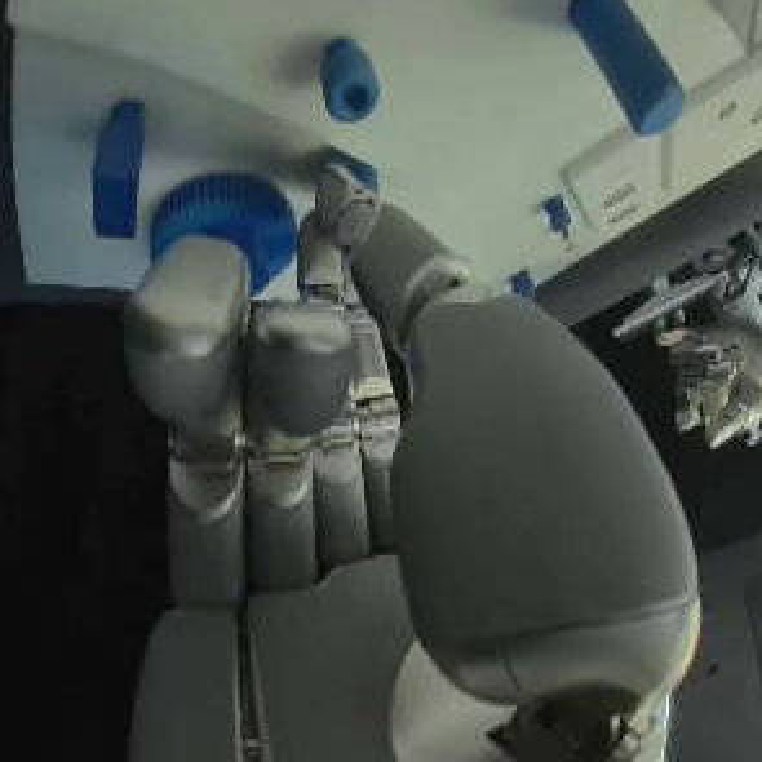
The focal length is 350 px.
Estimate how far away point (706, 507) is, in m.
2.07
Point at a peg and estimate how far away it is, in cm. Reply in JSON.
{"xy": [350, 78], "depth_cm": 6.4}
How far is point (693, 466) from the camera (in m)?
2.15
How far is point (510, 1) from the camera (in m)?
0.07
